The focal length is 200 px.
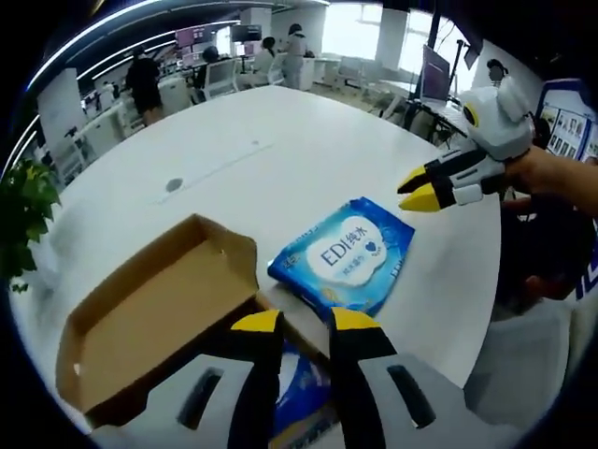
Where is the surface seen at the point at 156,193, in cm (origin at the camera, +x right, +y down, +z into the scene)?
(-30.8, -6.2, 31.7)

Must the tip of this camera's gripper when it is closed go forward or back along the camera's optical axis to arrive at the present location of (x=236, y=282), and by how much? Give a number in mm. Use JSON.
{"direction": "forward", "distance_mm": 25}

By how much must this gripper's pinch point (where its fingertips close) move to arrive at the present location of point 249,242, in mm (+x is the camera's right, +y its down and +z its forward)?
(-37, -37, 11)

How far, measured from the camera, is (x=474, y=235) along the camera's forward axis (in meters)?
0.300

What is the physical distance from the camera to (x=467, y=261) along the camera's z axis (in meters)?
0.260

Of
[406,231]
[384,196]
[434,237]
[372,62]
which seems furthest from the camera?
[372,62]

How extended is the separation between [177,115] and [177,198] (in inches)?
23.71

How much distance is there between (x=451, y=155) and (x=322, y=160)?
10.52 inches

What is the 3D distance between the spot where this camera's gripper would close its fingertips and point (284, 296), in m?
0.106

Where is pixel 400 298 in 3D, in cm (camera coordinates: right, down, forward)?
(12.2, 9.8, 22.3)

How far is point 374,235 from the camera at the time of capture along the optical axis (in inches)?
9.55

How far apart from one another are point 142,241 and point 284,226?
0.248 meters

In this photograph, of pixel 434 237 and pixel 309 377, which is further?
pixel 434 237

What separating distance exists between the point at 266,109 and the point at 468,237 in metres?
0.694

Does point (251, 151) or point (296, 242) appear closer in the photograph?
point (296, 242)

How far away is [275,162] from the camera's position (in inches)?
15.29

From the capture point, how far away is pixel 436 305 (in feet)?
0.704

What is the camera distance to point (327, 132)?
0.495 metres

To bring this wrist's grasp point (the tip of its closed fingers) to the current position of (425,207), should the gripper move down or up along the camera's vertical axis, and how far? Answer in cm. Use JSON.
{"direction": "up", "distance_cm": 6.8}

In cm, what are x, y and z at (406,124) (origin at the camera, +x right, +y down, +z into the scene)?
(48.2, -47.1, 77.4)

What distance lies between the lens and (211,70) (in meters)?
1.571

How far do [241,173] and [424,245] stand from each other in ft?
1.160

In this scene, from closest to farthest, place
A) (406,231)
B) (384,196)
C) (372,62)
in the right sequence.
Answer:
(406,231) → (384,196) → (372,62)

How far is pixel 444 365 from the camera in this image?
15.8 cm

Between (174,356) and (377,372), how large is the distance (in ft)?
0.449

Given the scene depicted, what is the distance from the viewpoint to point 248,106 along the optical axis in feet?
2.062

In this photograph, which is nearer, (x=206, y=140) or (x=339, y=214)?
(x=339, y=214)
